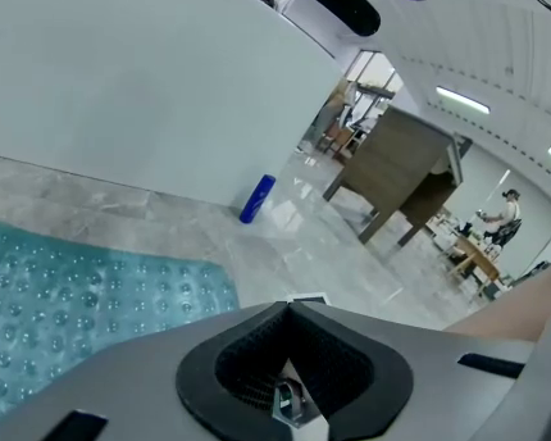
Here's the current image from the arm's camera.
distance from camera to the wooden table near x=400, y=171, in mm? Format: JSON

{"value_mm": 900}

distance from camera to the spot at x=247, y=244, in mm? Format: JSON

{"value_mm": 554}

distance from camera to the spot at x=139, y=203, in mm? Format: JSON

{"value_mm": 445}

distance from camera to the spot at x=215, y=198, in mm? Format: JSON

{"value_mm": 605}

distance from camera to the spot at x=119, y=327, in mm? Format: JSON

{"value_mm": 244}

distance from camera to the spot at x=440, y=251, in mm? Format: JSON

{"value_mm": 2677}

